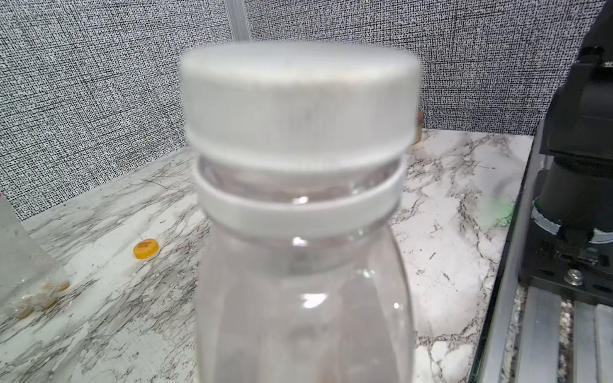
Measured from the camera, the spot at (x=61, y=154) is 567mm away.
From where the picture was taken, the spot at (x=435, y=214) is about 344mm away.
From the spot at (x=61, y=154) to the spot at (x=520, y=352) it is 773mm.
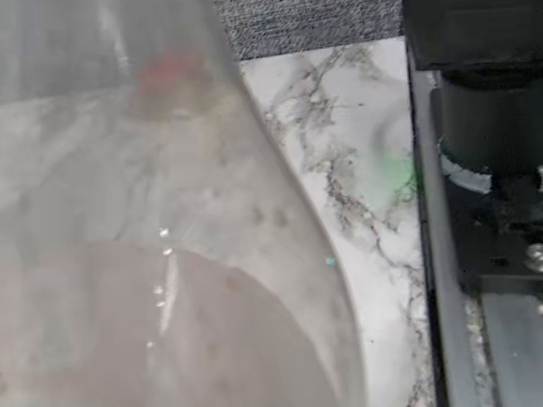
Measured from the camera, the spot at (x=517, y=342) is 298mm away.
From where the picture was taken, the spot at (x=429, y=2) is about 304mm away.
From the spot at (x=428, y=65) to the spot at (x=429, y=2) it is 40mm.
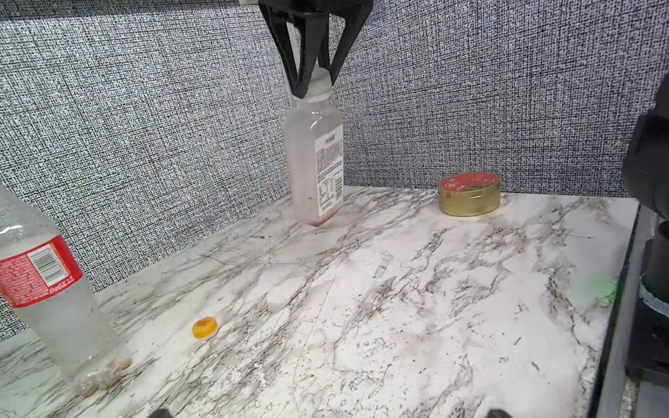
Measured from the camera, the white cap at pixel (x=318, y=87) is 338mm away.
From where the picture was taken, the shorter pink-tinted bottle at pixel (x=314, y=164) is about 368mm away.
From the shorter pink-tinted bottle at pixel (x=314, y=164) to the white cap at pixel (x=318, y=87) it is 74mm.
